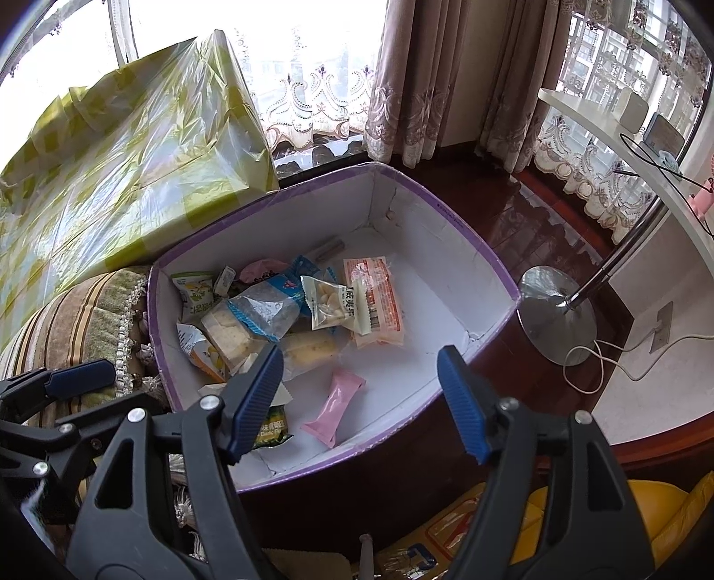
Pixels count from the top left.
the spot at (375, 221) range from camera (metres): 0.400
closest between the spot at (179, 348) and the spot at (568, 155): spot at (179, 348)
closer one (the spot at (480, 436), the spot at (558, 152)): spot at (480, 436)
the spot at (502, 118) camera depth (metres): 1.127
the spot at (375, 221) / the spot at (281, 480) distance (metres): 0.348
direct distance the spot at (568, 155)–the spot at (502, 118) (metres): 0.407
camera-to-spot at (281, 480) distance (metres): 0.139
